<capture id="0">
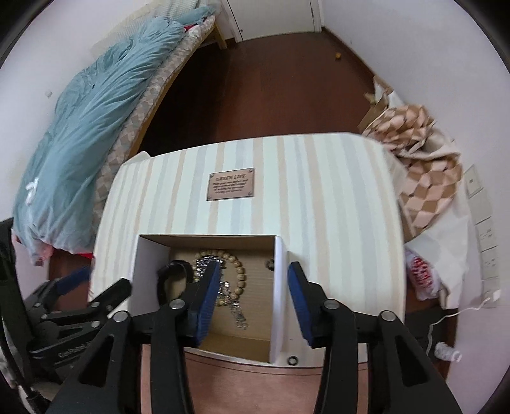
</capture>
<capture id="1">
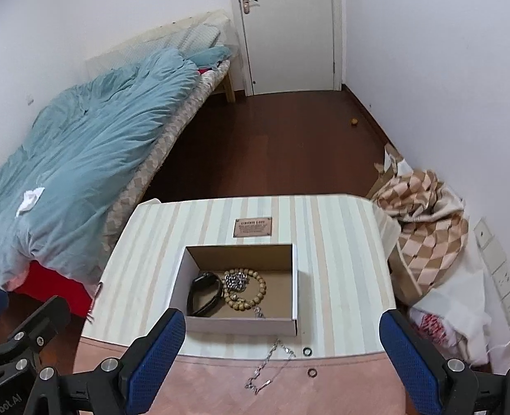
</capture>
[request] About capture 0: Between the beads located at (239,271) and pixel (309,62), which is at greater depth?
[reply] pixel (309,62)
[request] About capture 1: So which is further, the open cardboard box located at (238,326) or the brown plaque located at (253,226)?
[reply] the brown plaque
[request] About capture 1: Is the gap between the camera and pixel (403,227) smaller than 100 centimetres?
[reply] yes
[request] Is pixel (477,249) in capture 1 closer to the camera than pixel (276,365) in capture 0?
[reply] no
